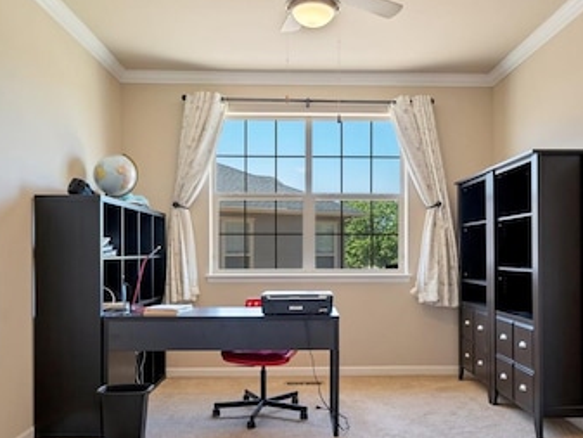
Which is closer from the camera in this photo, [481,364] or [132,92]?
[481,364]

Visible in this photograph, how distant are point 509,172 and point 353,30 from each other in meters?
1.47

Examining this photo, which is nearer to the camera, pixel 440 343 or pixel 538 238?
pixel 538 238

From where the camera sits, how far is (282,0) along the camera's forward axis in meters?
3.54

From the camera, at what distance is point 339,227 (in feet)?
16.7

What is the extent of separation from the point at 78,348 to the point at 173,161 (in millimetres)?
2129

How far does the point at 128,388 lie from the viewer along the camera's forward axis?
3.33m

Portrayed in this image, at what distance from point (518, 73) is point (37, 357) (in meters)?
4.05

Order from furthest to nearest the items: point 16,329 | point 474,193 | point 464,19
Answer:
point 474,193 → point 464,19 → point 16,329

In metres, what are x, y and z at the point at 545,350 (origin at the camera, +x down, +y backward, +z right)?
(0.78, -3.18, 1.50)

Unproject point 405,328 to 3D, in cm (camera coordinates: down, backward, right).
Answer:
(97, -485, 102)

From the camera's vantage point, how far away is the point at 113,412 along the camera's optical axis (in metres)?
3.12

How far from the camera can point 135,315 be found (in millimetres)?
3344

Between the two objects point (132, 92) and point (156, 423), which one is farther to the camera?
point (132, 92)

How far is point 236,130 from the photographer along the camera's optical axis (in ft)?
16.9

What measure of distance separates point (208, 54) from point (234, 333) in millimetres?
2358

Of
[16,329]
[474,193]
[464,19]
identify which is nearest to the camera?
[16,329]

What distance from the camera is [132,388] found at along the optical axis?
3322 mm

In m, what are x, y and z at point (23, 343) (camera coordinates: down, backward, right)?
(0.71, -3.18, -1.52)

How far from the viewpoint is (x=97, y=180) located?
396 cm

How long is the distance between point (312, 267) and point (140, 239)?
5.00ft

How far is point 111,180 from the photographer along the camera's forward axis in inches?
155

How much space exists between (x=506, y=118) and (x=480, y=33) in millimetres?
964
